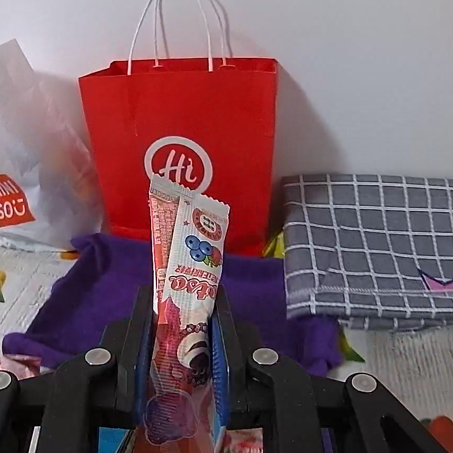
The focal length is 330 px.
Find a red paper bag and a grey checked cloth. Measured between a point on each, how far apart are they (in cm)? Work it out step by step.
Red paper bag: at (194, 122), depth ≈ 34.8 cm
Grey checked cloth: at (392, 253), depth ≈ 36.9 cm
Offset across the image ≈ 31.1 cm
Depth offset = 36.9 - 34.8 = 2.1 cm
Distance = √(offset across the image² + depth offset²) = √(31.1² + 2.1²) = 31.2 cm
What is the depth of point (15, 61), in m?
0.35
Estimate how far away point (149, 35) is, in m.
0.40
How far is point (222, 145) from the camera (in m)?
0.36
